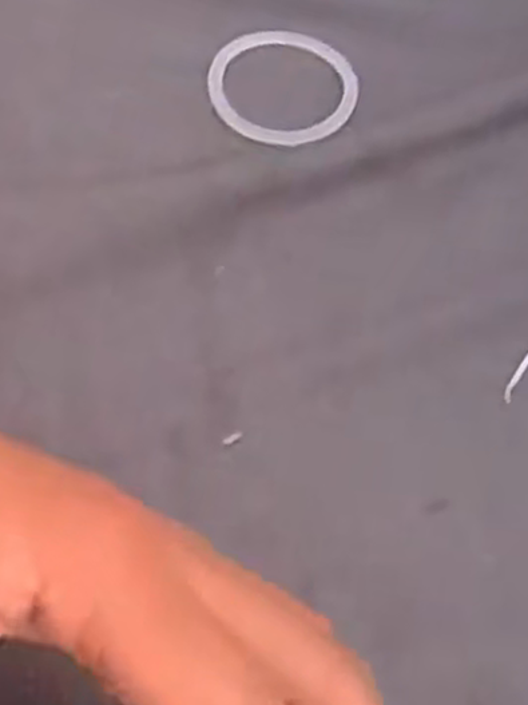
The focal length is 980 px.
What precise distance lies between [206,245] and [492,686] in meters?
0.165

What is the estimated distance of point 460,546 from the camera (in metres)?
0.304

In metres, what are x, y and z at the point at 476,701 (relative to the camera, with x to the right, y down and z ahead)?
(0.062, 0.101, 0.289)

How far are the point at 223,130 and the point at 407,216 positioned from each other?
0.239ft

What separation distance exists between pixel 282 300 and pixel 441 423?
66mm

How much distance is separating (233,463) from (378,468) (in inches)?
1.82

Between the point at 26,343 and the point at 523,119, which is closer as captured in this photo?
the point at 26,343

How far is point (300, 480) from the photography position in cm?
31.0

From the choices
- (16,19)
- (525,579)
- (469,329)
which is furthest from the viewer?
(16,19)

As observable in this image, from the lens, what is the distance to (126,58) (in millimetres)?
371

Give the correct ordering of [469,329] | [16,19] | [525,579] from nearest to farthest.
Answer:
[525,579] < [469,329] < [16,19]

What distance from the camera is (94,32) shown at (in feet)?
1.235

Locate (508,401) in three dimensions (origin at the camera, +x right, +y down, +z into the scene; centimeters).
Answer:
(8.0, 1.6, 32.2)

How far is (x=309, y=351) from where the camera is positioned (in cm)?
32.7

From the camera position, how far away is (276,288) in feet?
1.088

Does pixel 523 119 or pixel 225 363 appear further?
pixel 523 119

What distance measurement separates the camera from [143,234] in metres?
0.335

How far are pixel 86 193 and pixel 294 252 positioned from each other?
7.6 cm

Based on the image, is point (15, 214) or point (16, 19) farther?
point (16, 19)

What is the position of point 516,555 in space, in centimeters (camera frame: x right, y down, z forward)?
(7.7, 6.2, 30.4)

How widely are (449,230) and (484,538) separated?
0.107m

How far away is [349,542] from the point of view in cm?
30.3

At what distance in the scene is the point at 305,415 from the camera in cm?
31.8
